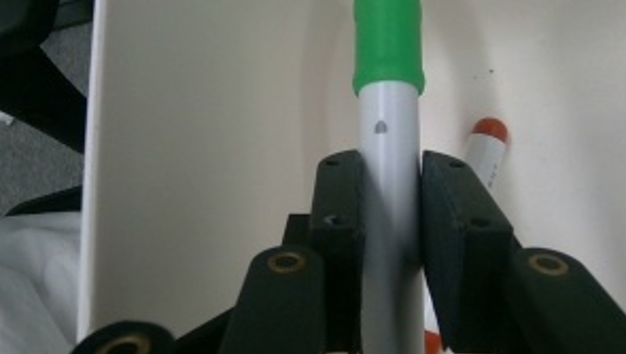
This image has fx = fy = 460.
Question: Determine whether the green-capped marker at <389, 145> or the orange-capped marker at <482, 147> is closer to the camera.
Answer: the green-capped marker

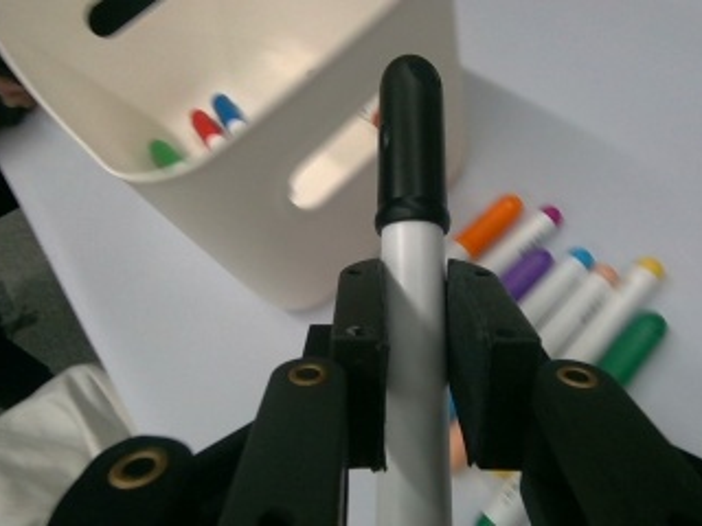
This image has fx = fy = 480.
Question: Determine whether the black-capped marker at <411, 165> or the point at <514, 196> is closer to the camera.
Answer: the black-capped marker at <411, 165>

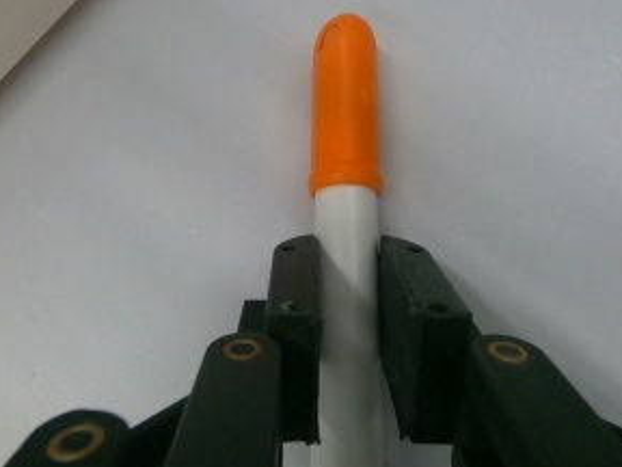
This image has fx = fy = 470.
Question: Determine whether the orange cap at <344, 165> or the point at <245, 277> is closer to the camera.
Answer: the orange cap at <344, 165>

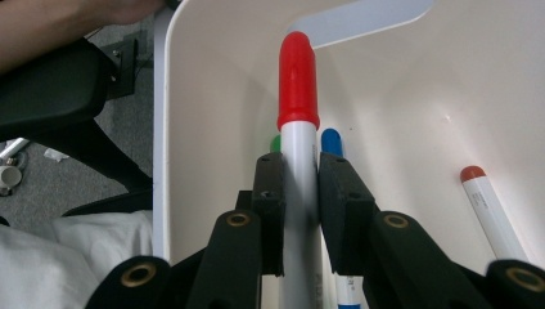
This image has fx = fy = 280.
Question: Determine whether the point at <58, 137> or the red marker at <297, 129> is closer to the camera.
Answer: the red marker at <297, 129>

